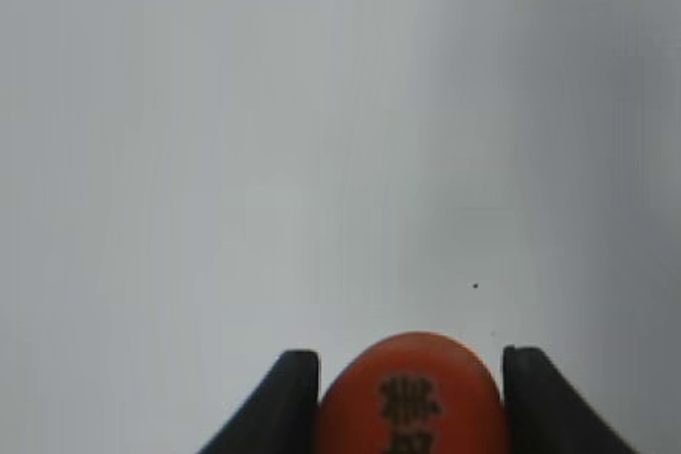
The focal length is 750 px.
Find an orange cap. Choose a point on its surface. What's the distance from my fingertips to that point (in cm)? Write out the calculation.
Where the fingertips would meet: pixel (413, 409), depth ≈ 12.1 cm
Orange cap: pixel (412, 444), depth ≈ 9.8 cm
Forward = object depth - fingertip depth = 9.8 - 12.1 = -2.3 cm
Right of the fingertips ≈ 0.0 cm
Down from the fingertips ≈ 0.0 cm
Straight-line distance = √(forward² + right² + down²) = √((-2.3)² + 0.0² + 0.0²) = 2.3 cm
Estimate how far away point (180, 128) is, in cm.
24.3
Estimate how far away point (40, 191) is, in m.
0.25
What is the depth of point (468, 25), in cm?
23.5
